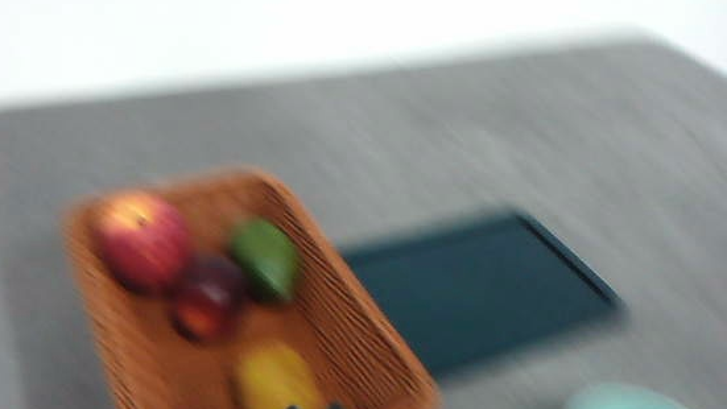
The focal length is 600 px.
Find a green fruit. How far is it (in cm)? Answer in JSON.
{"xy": [265, 252], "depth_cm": 48.7}
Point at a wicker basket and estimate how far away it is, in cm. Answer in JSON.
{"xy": [170, 389], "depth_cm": 44.1}
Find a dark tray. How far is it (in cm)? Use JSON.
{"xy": [476, 290], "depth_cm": 56.7}
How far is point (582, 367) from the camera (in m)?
0.52
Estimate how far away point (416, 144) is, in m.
0.76
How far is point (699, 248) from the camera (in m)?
0.66
